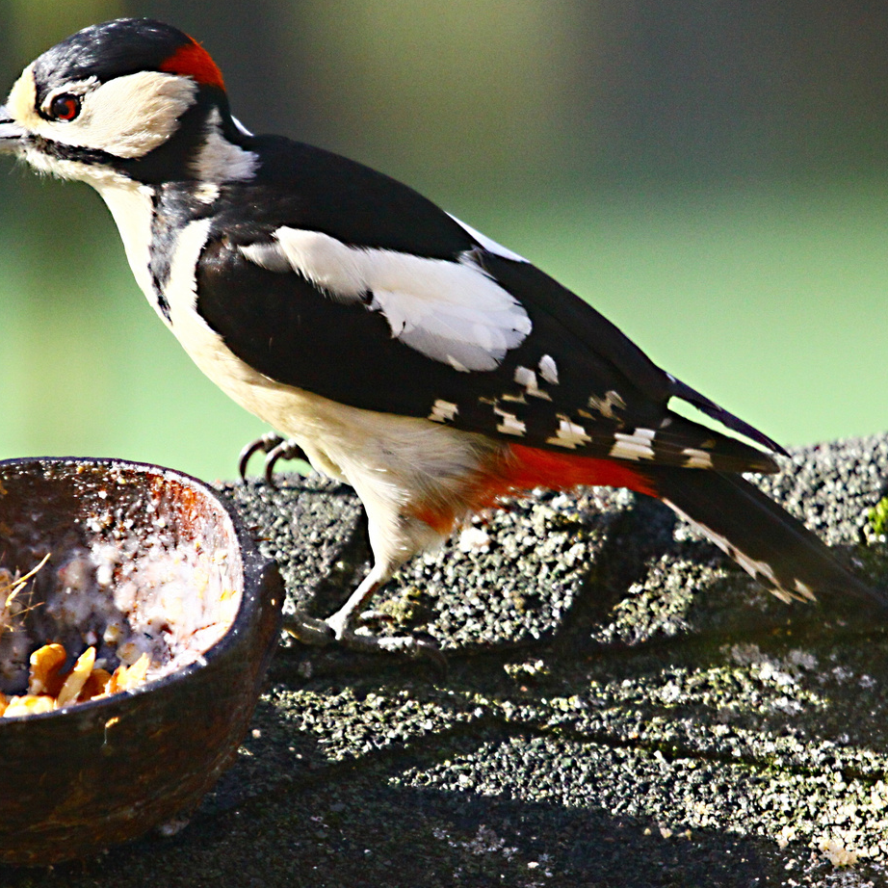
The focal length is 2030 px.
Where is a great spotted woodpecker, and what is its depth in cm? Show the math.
Position in the image: (373, 317)
Edge pixels: (12, 88), (872, 594)
Size in pixels = √((872 - 12)² + (594 - 88)²) = 998 px
Real size ≈ 22.9 cm
Distance = focal length · real size / size in pixels = 2030 · 22.9 / 998 = 46.6 cm
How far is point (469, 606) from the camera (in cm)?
46.1
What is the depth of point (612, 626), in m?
0.452
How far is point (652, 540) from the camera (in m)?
0.488
